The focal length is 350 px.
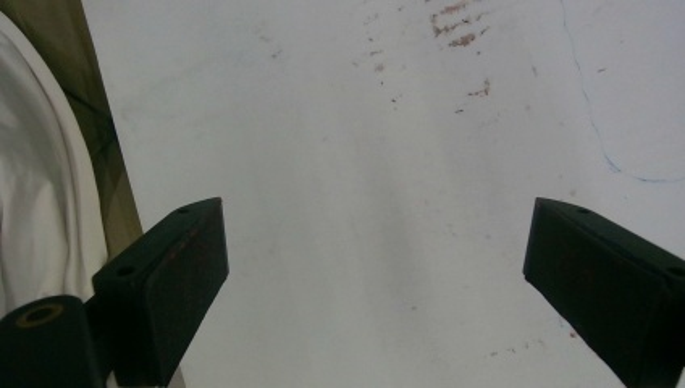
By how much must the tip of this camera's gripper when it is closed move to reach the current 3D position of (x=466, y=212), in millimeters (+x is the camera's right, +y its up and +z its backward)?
(69, -6, -109)

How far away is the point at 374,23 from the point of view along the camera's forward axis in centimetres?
22.5

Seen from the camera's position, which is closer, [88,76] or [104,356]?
[104,356]

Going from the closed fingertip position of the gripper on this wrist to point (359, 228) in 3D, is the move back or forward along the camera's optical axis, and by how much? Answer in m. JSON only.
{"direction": "forward", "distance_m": 0.116}

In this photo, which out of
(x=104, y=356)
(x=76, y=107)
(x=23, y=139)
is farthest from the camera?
(x=76, y=107)

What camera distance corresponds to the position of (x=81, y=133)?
0.351m

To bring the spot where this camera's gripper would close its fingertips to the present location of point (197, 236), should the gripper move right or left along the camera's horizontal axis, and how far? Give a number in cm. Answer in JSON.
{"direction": "left", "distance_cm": 4.2}

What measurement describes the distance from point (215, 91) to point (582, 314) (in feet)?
0.758

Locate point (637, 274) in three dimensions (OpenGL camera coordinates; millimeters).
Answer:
(54, -15, -64)

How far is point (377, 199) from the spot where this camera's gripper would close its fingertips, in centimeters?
11.5

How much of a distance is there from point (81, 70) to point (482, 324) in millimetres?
436

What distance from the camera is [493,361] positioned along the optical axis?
220 mm

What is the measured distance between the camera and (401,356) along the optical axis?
0.742 ft

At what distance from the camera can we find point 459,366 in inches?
8.76

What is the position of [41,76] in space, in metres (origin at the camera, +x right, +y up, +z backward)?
(-0.274, 0.106, -0.317)

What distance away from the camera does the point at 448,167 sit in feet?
0.729

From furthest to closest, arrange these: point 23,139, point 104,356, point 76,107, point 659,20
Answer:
point 76,107 > point 23,139 > point 659,20 > point 104,356

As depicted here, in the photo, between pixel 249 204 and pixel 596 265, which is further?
pixel 249 204

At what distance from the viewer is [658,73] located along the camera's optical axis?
210mm

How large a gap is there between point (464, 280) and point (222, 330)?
6.47 inches

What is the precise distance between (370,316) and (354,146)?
111 millimetres

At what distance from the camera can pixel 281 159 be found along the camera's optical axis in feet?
0.762

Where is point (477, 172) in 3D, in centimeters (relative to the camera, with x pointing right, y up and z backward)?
(8.5, 1.3, -22.1)

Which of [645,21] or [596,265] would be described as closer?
[596,265]

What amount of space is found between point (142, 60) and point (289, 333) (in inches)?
8.34

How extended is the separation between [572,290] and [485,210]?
0.144 meters

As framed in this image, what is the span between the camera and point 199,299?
3.17 inches
